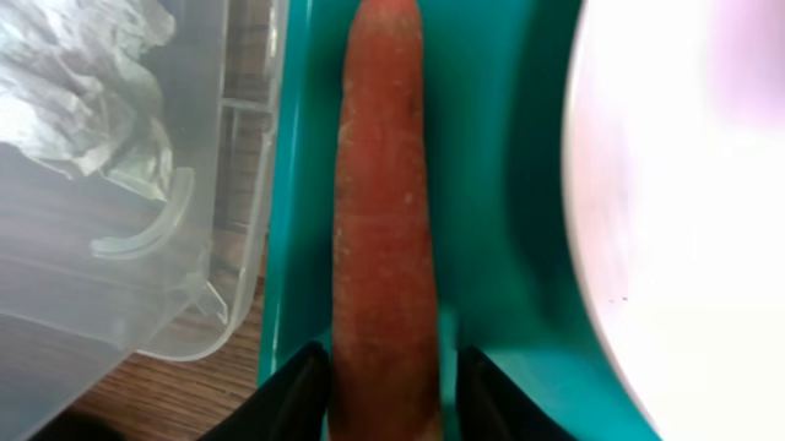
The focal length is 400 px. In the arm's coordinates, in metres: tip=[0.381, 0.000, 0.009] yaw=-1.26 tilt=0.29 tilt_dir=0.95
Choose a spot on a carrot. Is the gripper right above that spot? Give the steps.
Carrot: pixel (385, 350)
Spot straight below the gripper: (389, 362)
Error right in the picture ≈ 0.003 m
Error up in the picture ≈ 0.013 m
Picture right, in the arm's axes = (cos(yaw), sin(yaw)) = (cos(-1.26), sin(-1.26)) = (0.306, -0.952)
Picture up, in the arm's axes = (-sin(yaw), cos(yaw)) = (0.952, 0.306)
Move = error right * picture right + error up * picture up = 0.003 * (0.306, -0.952) + 0.013 * (0.952, 0.306) = (0.013, 0.001) m
Target = tip + move = (0.381, 0.000) + (0.013, 0.001) = (0.394, 0.001) m
Distance to move = sqrt(0.013^2 + 0.001^2) = 0.013 m
Lined up (within 0.02 m)? 0.013 < 0.02, so yes
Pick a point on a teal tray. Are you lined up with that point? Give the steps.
Teal tray: pixel (497, 41)
Spot straight below the gripper: (389, 362)
Error right in the picture ≈ 0.021 m
Error up in the picture ≈ 0.073 m
Picture right, in the arm's axes = (cos(yaw), sin(yaw)) = (cos(-1.26), sin(-1.26)) = (0.306, -0.952)
Picture up, in the arm's axes = (-sin(yaw), cos(yaw)) = (0.952, 0.306)
Move = error right * picture right + error up * picture up = 0.021 * (0.306, -0.952) + 0.073 * (0.952, 0.306) = (0.076, 0.002) m
Target = tip + move = (0.381, 0.000) + (0.076, 0.002) = (0.457, 0.002) m
Distance to move = sqrt(0.076^2 + 0.002^2) = 0.076 m
Lined up (within 0.02 m)? 0.076 >= 0.02, so no
